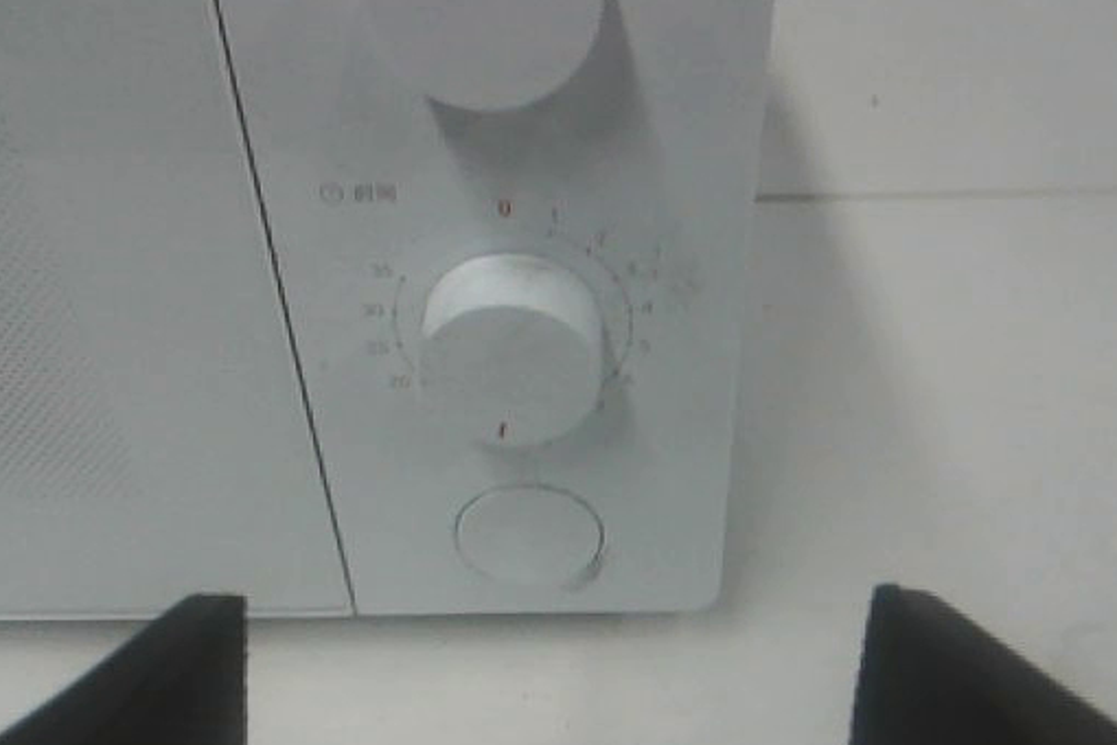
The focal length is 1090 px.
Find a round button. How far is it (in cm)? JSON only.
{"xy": [533, 537], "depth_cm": 26.0}
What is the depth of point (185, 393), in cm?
23.7
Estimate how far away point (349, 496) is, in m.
0.253
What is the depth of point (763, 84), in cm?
19.1
